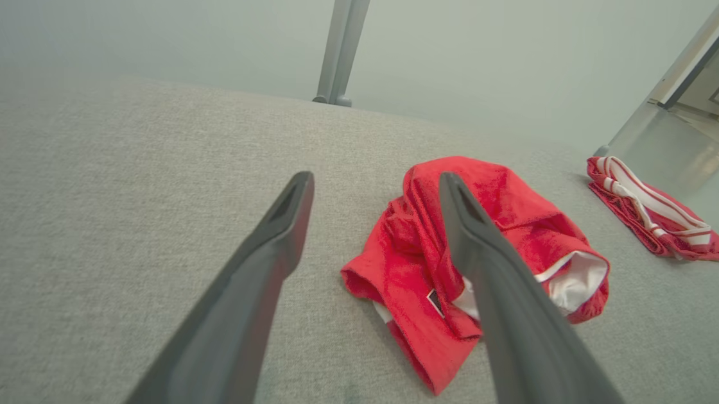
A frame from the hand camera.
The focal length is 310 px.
Q: Grasp planning: width of the garment at (673, 231)?
(A) 3.1cm
(B) 14.2cm
(C) 6.6cm
A: C
Q: Work out how far the garment at (673, 231) is from the camera's viewpoint.
(A) 8.3cm
(B) 17.7cm
(C) 3.9cm
(D) 37.4cm
A: D
